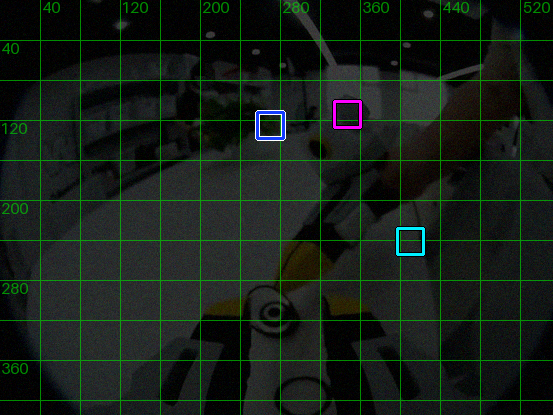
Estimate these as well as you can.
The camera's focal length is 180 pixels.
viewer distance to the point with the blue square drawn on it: 70.7 cm.
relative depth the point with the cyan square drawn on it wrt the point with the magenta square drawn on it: 9.4 cm.
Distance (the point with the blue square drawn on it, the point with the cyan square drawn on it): 67.0 cm.
